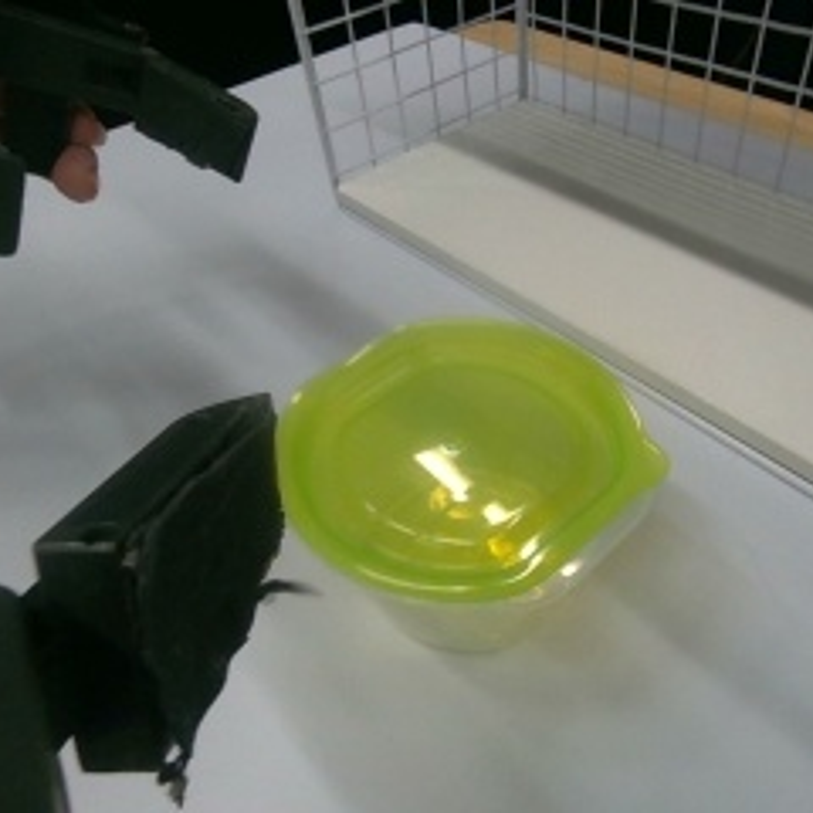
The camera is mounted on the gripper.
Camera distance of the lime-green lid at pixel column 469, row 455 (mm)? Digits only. 214
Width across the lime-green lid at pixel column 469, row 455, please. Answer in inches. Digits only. 3.9
